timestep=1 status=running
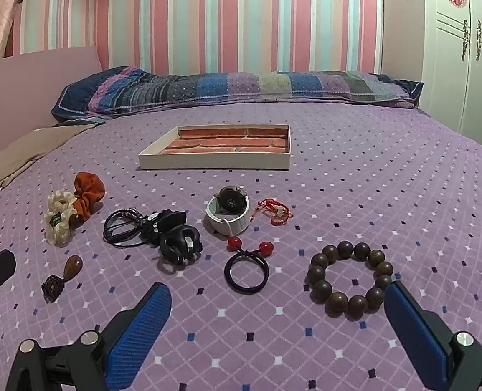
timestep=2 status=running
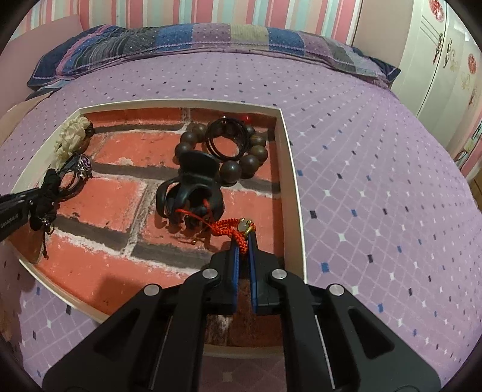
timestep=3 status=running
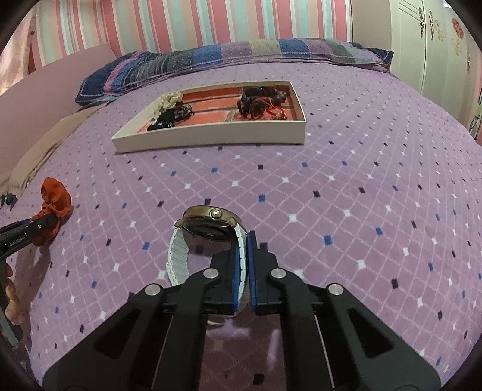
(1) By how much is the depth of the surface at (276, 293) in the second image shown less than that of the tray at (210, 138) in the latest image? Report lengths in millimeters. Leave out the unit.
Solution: 186
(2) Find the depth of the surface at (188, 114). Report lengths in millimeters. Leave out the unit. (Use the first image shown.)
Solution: 1102
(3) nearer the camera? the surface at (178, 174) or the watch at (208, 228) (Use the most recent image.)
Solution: watch at (208, 228)
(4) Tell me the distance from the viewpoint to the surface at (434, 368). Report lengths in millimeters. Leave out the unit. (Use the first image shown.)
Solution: 50
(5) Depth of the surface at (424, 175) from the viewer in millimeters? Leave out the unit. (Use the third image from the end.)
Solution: 462
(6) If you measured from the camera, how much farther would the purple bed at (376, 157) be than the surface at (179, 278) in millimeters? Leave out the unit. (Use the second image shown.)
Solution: 123
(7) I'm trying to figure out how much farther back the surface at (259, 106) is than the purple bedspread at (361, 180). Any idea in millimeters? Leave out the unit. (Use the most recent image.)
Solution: 118
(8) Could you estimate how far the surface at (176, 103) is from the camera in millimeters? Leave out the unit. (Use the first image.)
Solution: 1272
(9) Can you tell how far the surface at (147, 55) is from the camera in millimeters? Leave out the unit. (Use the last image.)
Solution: 1119
